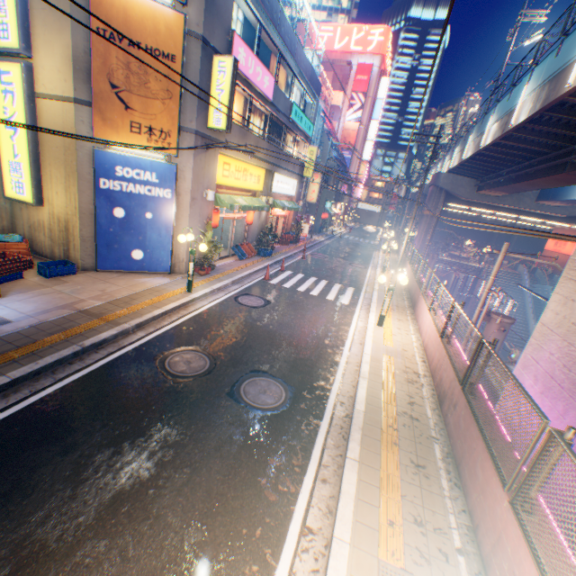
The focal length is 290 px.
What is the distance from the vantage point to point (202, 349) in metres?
7.88

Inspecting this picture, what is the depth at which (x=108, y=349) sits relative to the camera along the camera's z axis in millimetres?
7105

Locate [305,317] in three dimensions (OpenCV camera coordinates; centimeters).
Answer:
(69, 115, 1129)

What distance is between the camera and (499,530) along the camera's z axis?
3709 mm

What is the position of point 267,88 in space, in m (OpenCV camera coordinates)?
(-1.06, -10.44, 15.09)

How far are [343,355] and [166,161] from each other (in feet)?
32.2

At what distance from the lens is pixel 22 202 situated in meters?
10.7

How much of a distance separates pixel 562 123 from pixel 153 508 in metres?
20.6

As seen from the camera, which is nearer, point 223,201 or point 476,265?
point 223,201

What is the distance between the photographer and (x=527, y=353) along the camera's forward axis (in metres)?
6.98

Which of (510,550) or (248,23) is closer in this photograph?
(510,550)

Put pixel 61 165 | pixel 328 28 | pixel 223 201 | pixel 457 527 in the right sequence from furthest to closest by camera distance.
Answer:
1. pixel 328 28
2. pixel 223 201
3. pixel 61 165
4. pixel 457 527

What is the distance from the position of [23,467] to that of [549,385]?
945 cm

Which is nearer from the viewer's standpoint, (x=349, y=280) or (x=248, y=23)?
(x=248, y=23)

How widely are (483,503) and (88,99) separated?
14.2 metres

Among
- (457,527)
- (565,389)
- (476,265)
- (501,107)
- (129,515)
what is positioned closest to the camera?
(129,515)

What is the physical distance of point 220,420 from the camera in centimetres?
567

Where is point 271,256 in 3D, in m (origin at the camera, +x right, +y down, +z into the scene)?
(-1.11, -2.07, 19.23)

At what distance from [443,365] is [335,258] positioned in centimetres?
1710

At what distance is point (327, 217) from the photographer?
40.9 meters

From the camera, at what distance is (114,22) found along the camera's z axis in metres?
8.89

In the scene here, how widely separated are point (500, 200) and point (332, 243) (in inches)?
700

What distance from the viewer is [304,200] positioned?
1356 inches
